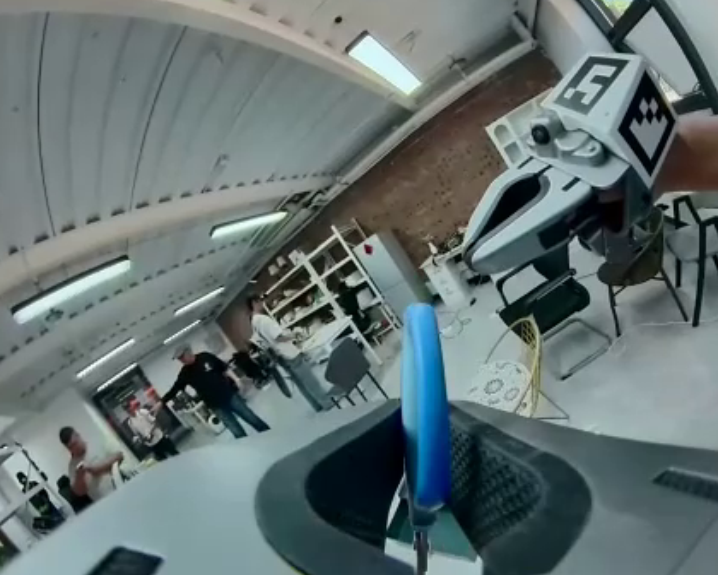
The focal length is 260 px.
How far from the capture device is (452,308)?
5.935 meters

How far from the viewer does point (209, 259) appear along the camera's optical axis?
24.894 feet

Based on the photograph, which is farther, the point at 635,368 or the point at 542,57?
the point at 542,57

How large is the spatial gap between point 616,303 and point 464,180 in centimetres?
454.3

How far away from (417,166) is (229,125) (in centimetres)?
451.5

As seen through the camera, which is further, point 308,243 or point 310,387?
point 308,243

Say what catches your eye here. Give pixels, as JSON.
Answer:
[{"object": "blue handle", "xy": [424, 389]}]

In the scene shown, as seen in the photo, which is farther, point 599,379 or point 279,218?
point 279,218

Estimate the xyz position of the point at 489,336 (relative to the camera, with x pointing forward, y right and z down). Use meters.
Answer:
(3.871, 2.123, 0.837)

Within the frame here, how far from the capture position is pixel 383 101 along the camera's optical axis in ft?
15.738

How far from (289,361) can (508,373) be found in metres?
4.031

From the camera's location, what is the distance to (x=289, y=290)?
9288 mm

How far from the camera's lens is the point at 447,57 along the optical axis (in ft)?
12.987

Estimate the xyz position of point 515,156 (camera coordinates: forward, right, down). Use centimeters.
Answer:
(452.3, 328.4, -287.2)

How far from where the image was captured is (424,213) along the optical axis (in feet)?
21.514

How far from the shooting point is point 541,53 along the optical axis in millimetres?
3555

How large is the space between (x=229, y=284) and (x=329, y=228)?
16.319 feet

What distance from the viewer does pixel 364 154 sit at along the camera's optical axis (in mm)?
6502
